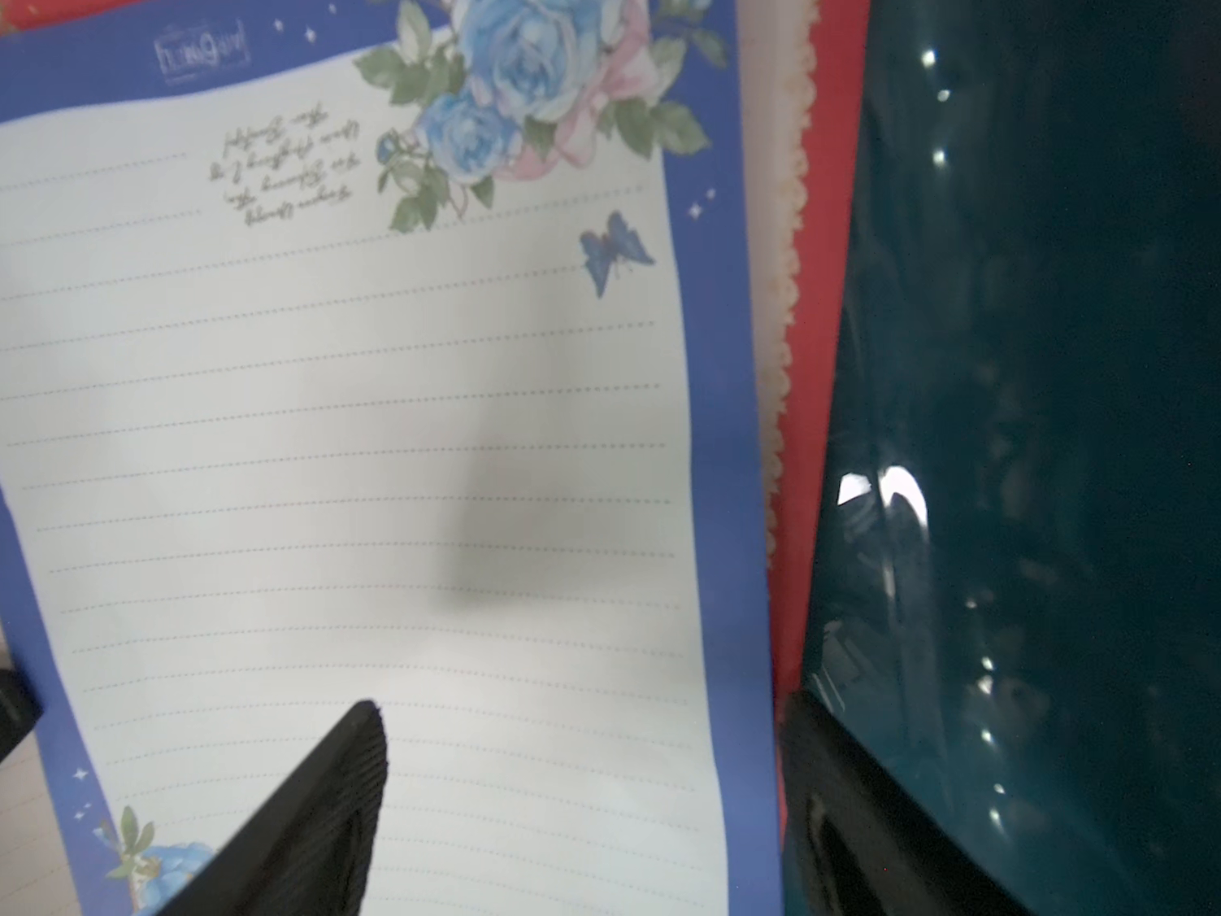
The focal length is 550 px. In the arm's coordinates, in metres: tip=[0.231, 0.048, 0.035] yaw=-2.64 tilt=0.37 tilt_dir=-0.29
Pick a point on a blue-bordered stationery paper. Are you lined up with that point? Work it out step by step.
Blue-bordered stationery paper: at (310, 236)
Spot straight below the gripper: (601, 670)
Error right in the picture ≈ -0.055 m
Error up in the picture ≈ 0.078 m
Picture right, in the arm's axes = (cos(yaw), sin(yaw)) = (cos(-2.64), sin(-2.64)) = (-0.877, -0.481)
Picture up, in the arm's axes = (-sin(yaw), cos(yaw)) = (0.481, -0.877)
Move = error right · picture right + error up · picture up = -0.055 · (-0.877, -0.481) + 0.078 · (0.481, -0.877) = (0.086, -0.042) m
Goal = tip + move = (0.231, 0.048) + (0.086, -0.042) = (0.317, 0.006) m
Distance to move = √(0.086² + (-0.042)²) = 0.096 m
Lined up (within 0.02 m)? 0.096 ≥ 0.02, so no
